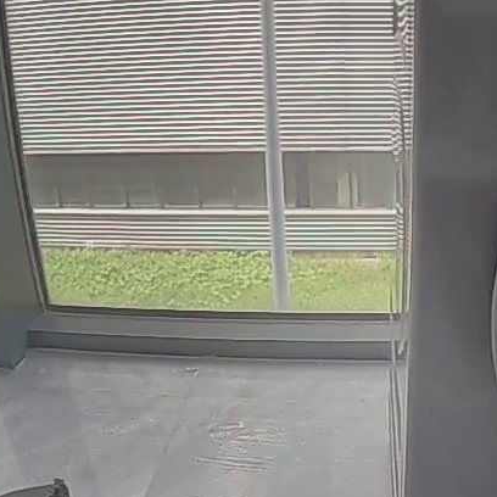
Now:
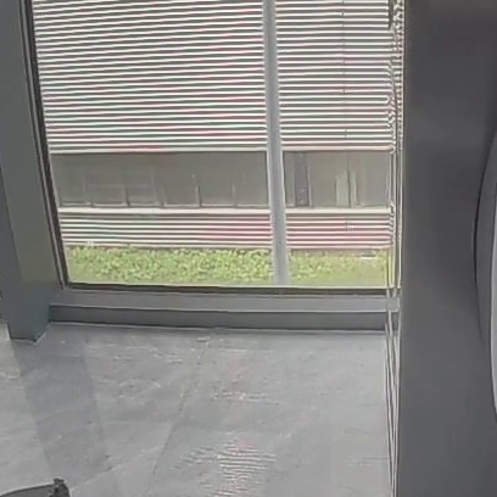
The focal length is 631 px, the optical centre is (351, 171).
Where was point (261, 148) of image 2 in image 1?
[259, 148]
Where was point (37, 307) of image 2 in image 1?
[14, 332]
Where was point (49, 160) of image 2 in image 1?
[27, 170]
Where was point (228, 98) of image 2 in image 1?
[225, 98]
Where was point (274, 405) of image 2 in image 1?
[268, 444]
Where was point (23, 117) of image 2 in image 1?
out of view
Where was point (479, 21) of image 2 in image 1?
out of view
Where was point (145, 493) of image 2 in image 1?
out of view
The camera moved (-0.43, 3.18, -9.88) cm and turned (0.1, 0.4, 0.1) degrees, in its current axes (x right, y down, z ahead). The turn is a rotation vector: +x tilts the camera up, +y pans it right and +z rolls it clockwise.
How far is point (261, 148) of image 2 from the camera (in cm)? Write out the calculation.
In image 1: (259, 148)
Lens distortion: small
Without the rotation = (259, 148) rotated by (-0.1, -0.4, -0.1) degrees = (254, 149)
Disparity in x = 254 - 261 = -7 px, too small to triangulate
Depth by eye ≈ 124.0 cm
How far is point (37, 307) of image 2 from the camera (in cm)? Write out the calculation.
In image 1: (14, 332)
Lens distortion: too large to triangulate
Depth by eye ≈ 122.1 cm
